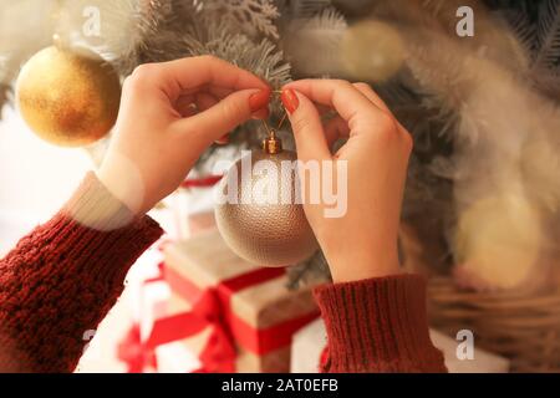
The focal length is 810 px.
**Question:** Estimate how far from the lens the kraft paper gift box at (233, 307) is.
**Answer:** Roughly 76.5 centimeters.

